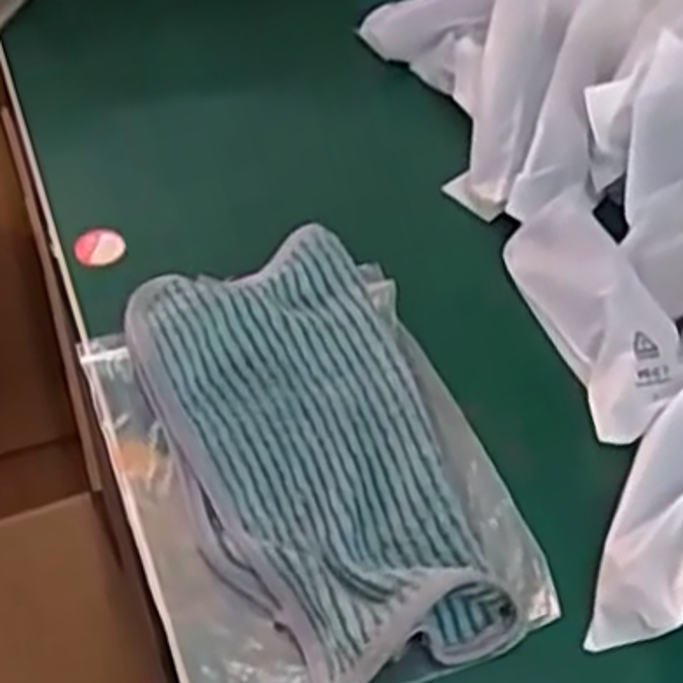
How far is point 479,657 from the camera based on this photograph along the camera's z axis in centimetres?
41.1

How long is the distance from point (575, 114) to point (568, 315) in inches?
4.67

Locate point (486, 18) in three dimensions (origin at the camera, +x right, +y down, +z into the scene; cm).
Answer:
(7.9, -17.3, 62.6)

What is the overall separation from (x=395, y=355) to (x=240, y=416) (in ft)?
0.24

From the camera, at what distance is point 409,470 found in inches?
18.27

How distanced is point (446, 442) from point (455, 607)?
0.08m

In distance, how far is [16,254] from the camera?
129.3 cm

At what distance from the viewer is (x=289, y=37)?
69.0cm

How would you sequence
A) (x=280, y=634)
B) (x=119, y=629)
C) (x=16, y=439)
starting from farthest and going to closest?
(x=16, y=439), (x=119, y=629), (x=280, y=634)

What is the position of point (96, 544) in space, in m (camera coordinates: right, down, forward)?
(-0.202, 0.168, 0.926)

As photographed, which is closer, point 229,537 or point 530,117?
point 229,537

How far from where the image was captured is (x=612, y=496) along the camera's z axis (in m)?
0.45

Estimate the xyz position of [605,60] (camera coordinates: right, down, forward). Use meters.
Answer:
(0.134, -0.142, 0.583)

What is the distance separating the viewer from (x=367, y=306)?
515 millimetres

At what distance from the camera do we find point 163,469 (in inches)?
18.57

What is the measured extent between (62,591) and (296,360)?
549 mm

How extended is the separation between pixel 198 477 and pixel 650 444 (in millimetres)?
188

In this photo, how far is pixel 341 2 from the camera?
68.7 cm

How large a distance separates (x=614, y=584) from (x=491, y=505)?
6.1 centimetres

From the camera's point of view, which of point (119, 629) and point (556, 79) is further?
point (119, 629)

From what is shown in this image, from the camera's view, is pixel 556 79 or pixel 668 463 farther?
pixel 556 79

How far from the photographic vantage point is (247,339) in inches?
19.89

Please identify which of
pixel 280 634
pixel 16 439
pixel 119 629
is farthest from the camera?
pixel 16 439
